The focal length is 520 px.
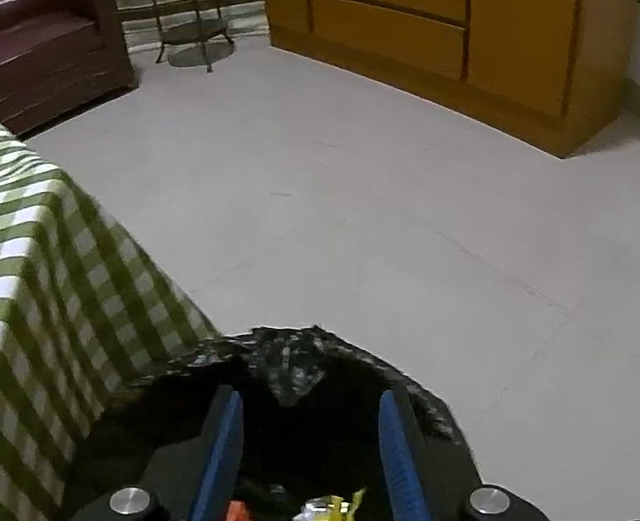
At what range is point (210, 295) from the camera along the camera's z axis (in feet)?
3.404

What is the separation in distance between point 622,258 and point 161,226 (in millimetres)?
1072

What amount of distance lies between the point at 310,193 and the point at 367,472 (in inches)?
39.68

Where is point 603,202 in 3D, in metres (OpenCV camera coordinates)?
(0.712, -0.148, 1.175)

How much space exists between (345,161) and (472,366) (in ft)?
2.303

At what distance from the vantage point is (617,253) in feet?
3.405

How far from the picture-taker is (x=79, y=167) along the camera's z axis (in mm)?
1478

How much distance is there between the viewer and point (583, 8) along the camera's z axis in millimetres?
1029

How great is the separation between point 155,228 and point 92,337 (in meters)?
0.947

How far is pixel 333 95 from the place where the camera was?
1681 mm

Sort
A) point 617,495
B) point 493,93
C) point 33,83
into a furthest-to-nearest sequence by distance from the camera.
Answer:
1. point 33,83
2. point 493,93
3. point 617,495

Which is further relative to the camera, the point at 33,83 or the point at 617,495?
the point at 33,83

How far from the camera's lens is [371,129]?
148.7 centimetres

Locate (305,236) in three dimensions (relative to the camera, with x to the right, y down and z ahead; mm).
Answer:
(-33, -52, 1152)

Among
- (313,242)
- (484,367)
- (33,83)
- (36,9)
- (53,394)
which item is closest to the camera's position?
(53,394)

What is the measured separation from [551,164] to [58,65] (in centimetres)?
166.3

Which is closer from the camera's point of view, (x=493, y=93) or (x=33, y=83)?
(x=493, y=93)

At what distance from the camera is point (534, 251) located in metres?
1.066

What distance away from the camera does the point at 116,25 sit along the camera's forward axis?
1713 mm

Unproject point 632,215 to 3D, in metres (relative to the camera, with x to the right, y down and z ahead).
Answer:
(0.775, -0.116, 1.131)

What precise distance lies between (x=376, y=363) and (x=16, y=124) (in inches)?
71.99

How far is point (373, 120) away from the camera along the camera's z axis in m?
1.531

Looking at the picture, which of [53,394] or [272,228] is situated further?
[272,228]
